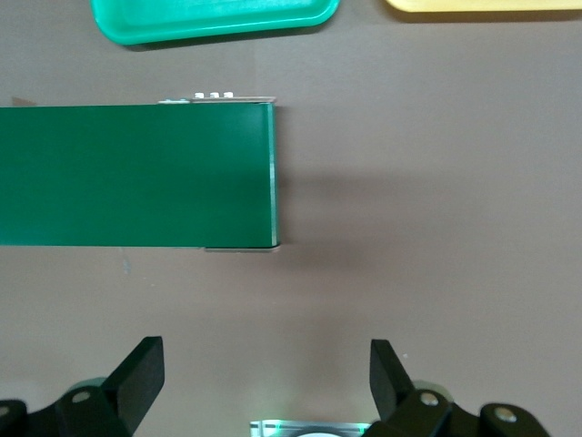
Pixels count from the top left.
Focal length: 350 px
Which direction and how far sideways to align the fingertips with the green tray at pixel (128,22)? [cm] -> 16.5 centimeters to the left.
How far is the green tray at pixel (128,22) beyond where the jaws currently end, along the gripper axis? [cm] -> 24.5 centimeters.
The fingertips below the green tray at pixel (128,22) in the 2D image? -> Yes.
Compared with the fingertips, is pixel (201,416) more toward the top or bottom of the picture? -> Bottom.
